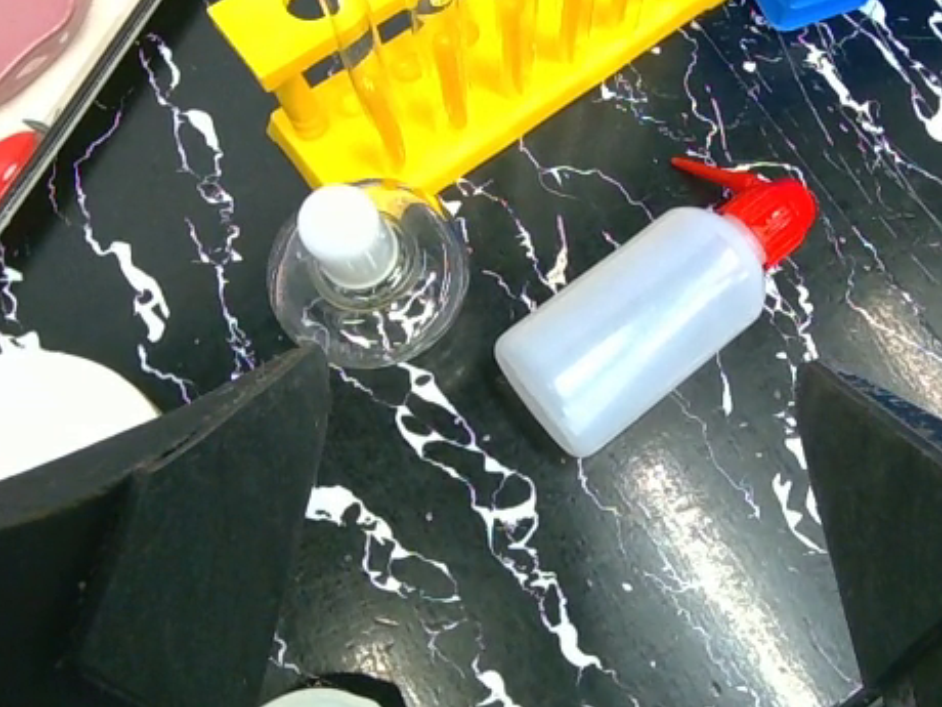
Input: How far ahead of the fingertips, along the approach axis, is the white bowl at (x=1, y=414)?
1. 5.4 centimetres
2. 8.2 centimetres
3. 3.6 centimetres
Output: 1
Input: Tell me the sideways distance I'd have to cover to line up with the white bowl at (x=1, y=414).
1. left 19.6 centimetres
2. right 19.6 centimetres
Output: 1
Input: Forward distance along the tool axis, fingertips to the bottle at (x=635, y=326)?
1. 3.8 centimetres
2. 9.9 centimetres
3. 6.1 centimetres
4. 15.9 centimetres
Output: 2
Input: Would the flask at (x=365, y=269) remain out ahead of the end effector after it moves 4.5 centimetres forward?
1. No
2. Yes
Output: 2
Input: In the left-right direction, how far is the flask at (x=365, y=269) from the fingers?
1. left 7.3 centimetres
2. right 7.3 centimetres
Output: 1
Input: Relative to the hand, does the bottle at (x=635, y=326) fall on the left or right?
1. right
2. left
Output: 1
